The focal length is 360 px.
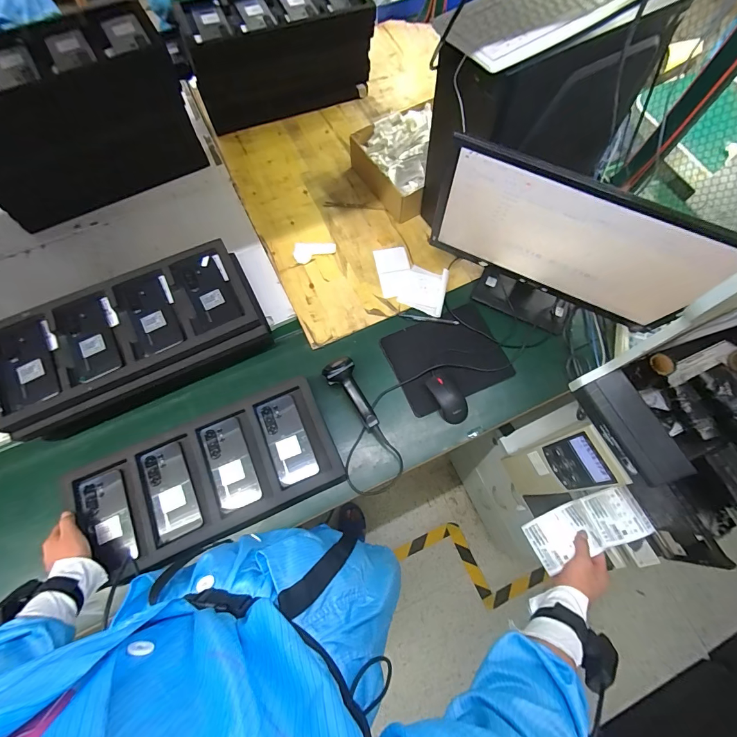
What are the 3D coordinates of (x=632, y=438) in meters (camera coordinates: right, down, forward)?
(0.358, 0.095, 0.489)

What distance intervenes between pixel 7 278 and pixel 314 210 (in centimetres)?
80.5

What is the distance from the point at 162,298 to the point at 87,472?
1.190 ft

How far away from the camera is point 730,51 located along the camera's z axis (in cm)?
61.1

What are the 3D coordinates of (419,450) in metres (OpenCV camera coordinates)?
(0.109, 0.174, 0.765)

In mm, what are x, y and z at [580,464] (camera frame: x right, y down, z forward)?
(344, 155, 582)

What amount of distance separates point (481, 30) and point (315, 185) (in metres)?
0.562

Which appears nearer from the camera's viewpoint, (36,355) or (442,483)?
(36,355)

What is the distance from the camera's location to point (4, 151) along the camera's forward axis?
829mm

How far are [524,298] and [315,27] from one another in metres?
0.887

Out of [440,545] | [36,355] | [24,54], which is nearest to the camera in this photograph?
[36,355]

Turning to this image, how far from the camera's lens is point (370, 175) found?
0.943m

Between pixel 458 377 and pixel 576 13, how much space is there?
2.062 feet

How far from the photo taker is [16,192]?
0.901m

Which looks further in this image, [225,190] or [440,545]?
[440,545]

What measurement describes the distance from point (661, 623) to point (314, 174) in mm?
1943

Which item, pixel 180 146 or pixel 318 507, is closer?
pixel 318 507

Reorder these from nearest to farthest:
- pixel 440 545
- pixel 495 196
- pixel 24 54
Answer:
pixel 495 196 < pixel 24 54 < pixel 440 545

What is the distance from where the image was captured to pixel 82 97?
2.581 ft

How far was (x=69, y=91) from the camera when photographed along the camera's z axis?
775 millimetres

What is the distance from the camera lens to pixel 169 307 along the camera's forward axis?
0.733 meters

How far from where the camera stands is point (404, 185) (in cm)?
91.2

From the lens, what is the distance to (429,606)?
4.303 ft
